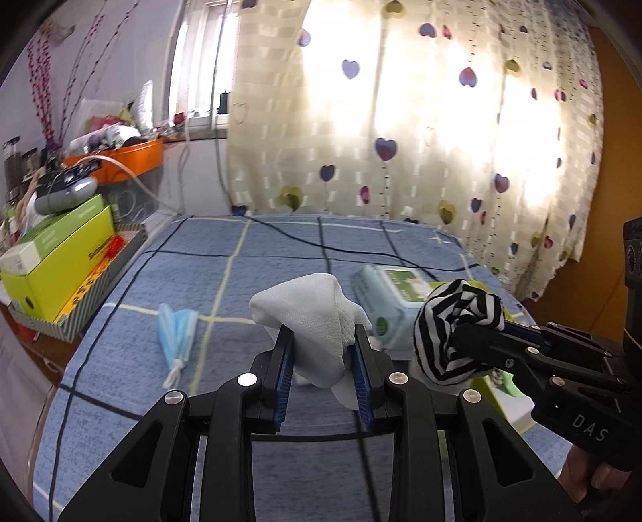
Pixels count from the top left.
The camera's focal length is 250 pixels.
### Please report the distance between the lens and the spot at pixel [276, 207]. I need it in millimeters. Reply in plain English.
That's 620 millimetres.

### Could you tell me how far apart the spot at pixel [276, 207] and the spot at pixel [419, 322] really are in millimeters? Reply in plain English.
Roughly 550 millimetres.

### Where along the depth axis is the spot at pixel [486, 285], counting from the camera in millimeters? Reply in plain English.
448 millimetres or so.

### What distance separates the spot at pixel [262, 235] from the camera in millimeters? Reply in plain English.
514 millimetres or so.

